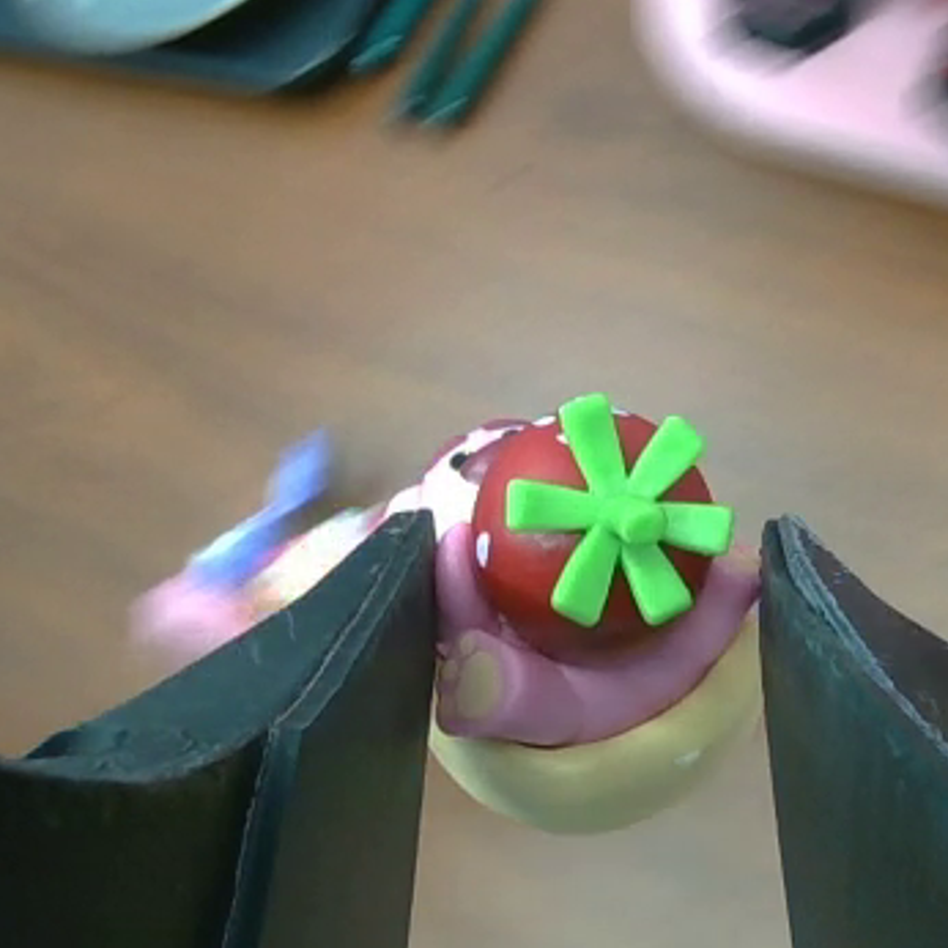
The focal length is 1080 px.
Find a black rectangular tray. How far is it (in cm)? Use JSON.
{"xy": [286, 42], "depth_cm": 51.2}
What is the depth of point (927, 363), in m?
0.366
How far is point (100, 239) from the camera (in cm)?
51.3
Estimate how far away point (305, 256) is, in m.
0.468
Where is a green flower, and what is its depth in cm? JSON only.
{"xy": [620, 516], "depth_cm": 12.4}
